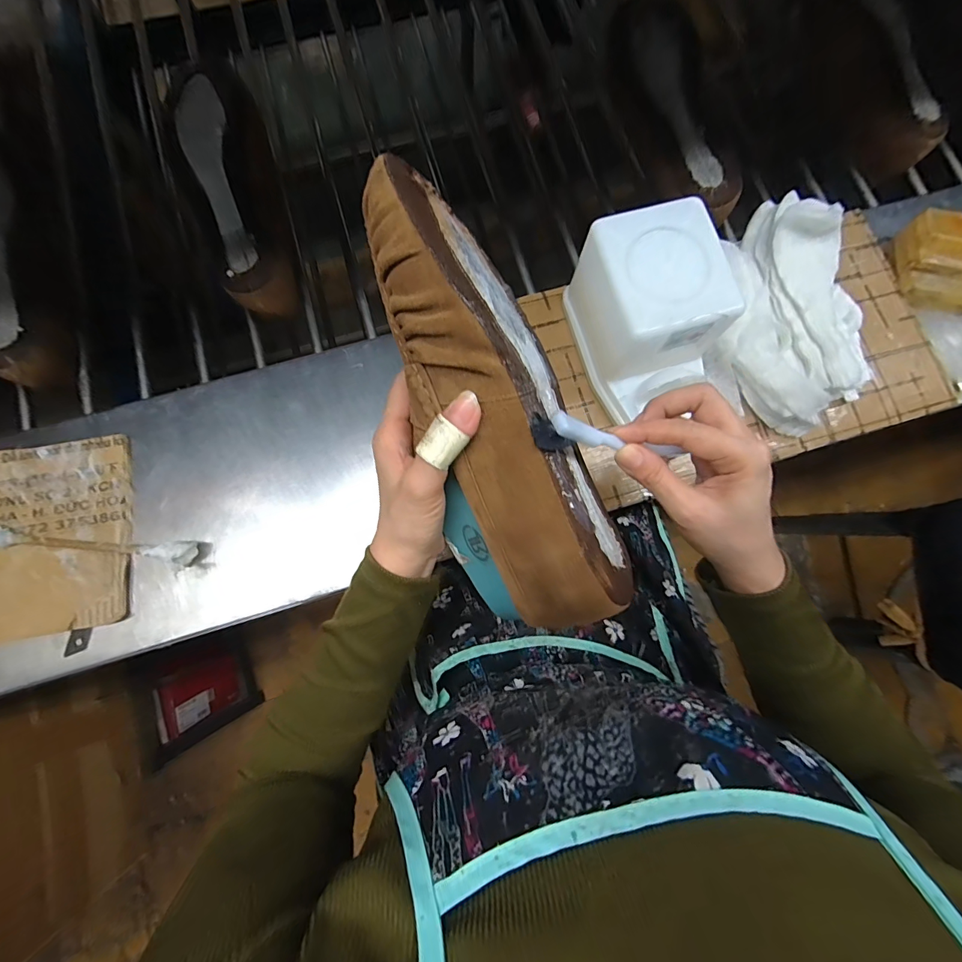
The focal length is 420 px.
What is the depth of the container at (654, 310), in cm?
36.8
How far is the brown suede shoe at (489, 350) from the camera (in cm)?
24.3
